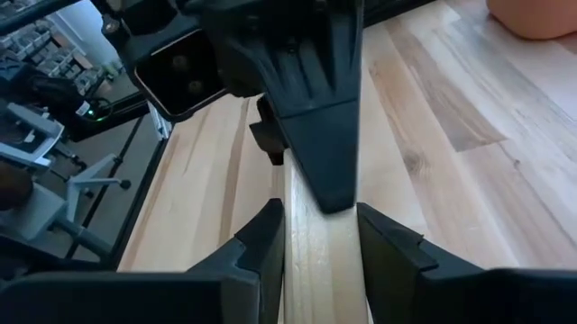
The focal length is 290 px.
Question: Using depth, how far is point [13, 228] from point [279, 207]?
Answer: About 30.4 inches.

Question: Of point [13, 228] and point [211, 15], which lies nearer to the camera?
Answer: Point [211, 15].

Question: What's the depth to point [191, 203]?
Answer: About 13.6 inches.

